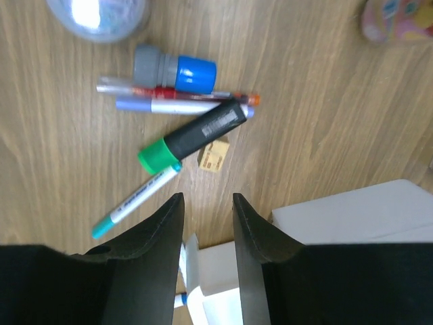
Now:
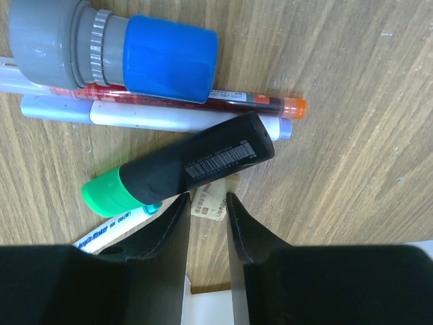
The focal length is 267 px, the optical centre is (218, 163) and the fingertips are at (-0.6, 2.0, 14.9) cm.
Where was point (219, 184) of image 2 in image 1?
[218, 145]
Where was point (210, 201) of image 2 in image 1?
[212, 157]
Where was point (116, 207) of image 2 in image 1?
[159, 164]
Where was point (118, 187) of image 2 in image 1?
[163, 148]
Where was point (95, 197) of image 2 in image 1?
[147, 157]
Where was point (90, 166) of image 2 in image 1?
[141, 142]
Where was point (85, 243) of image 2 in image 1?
[130, 201]
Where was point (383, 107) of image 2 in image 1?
[299, 99]
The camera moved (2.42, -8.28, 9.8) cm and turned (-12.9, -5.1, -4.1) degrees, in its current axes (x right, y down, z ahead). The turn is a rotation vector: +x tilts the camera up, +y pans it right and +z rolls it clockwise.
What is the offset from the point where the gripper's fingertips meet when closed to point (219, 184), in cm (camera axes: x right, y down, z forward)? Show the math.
Same point in image 1: (218, 145)
Lens distortion: small
Without the rotation = (218, 145) rotated by (12.9, 5.1, 4.1) degrees = (246, 83)
Parallax in y = 83 − 184 = -101 px
Pixels from centre = 83 − 163 = -80 px
Depth = (focal length × move down − pixels from centre × move ahead) ÷ parallax = (267 × (-8.28) − (-80) × 9.8) ÷ (-101) = (-2210.76 − (-784)) ÷ (-101) = -1426.76 ÷ (-101) = 14.1 cm
Right of the camera = (x − centre x) × depth ÷ focal length = (219 − 218) × 14.1 ÷ 267 = 0.1 cm
Down from the camera = (y − centre y) × depth ÷ focal length = (184 − 163) × 14.1 ÷ 267 = 1.1 cm
From the fingertips = (right, down, depth) − fingertips = (0.1, 1.1, 14.1) − (-0.6, 2.0, 14.9) = (0.7, -0.9, -0.8) cm
Between the fingers? maybe
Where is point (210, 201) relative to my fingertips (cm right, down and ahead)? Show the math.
Same point in image 1: (212, 157)
Lens distortion: small
Without the rotation = (212, 157) rotated by (12.9, 5.1, 4.1) degrees = (239, 96)
Parallax in y = 96 − 201 = -105 px
Pixels from centre = 96 − 163 = -67 px
Depth = (focal length × move down − pixels from centre × move ahead) ÷ parallax = (267 × (-8.28) − (-67) × 9.8) ÷ (-105) = (-2210.76 − (-656.6)) ÷ (-105) = -1554.16 ÷ (-105) = 14.8 cm
Right of the camera = (x − centre x) × depth ÷ focal length = (210 − 218) × 14.8 ÷ 267 = -0.4 cm
Down from the camera = (y − centre y) × depth ÷ focal length = (201 − 163) × 14.8 ÷ 267 = 2.1 cm
From the fingertips = (right, down, depth) − fingertips = (-0.4, 2.1, 14.8) − (-0.6, 2.0, 14.9) = (0.2, 0.1, -0.1) cm
Between the fingers? yes
